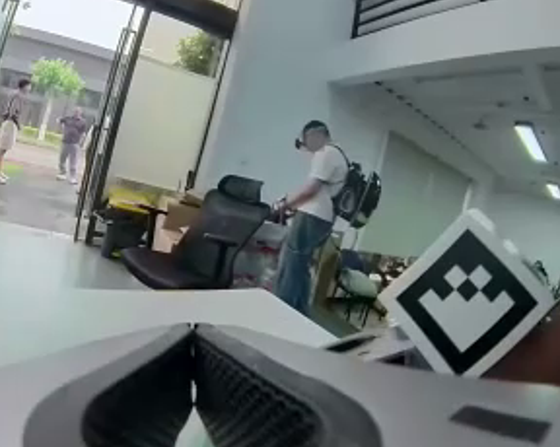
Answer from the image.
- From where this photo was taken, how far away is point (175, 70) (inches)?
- ~99.3in
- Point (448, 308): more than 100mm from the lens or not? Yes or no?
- yes
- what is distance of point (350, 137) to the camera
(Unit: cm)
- ~354.3cm
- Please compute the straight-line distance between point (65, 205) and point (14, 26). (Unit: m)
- ~2.059m
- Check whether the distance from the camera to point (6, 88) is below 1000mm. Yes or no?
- no
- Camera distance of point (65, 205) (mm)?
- ~2524mm
